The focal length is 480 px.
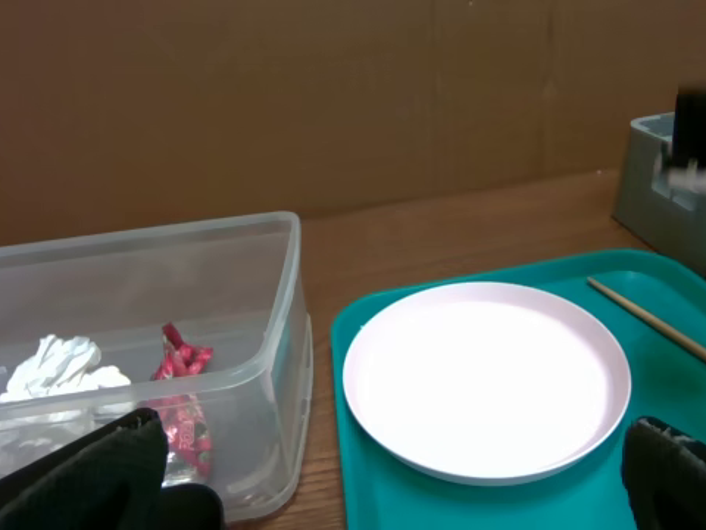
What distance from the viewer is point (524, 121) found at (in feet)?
1.932

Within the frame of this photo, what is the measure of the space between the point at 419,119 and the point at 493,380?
14.24 inches

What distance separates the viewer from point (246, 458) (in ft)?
0.819

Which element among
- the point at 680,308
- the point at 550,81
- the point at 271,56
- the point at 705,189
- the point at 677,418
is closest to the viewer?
the point at 705,189

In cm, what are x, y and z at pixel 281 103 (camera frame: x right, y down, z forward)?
(-8.1, -18.5, 55.8)

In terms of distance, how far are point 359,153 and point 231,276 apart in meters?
0.270

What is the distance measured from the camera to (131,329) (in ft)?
1.376

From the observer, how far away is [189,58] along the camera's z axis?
1.737ft

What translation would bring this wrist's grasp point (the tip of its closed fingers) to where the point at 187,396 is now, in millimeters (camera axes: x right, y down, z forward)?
(-80, 23, 120)

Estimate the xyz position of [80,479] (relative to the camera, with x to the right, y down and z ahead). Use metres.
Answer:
(-0.040, 0.032, 0.074)

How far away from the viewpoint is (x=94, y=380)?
327 millimetres

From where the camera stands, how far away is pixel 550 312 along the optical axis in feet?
1.172

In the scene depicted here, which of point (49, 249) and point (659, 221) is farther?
point (659, 221)

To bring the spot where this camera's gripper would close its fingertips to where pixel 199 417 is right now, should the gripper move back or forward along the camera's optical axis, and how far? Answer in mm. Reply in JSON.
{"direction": "forward", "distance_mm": 132}

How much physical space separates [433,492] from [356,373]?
0.315 feet

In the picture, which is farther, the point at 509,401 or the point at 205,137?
the point at 205,137

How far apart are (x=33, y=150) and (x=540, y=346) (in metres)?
0.577

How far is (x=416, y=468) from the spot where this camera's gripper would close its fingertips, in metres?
0.204

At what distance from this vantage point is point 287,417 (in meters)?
0.267

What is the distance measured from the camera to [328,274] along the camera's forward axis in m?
0.496

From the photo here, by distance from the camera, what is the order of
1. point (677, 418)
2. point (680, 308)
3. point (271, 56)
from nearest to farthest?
point (677, 418), point (680, 308), point (271, 56)

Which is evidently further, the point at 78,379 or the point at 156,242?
the point at 156,242

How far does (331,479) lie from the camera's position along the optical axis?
0.285m

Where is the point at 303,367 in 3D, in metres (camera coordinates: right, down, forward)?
(-0.034, 0.073, 0.345)

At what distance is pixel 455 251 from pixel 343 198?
0.186 meters

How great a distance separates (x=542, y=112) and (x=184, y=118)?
0.431 m

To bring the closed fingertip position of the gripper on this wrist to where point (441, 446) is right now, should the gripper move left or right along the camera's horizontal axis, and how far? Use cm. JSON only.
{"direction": "right", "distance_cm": 4.6}
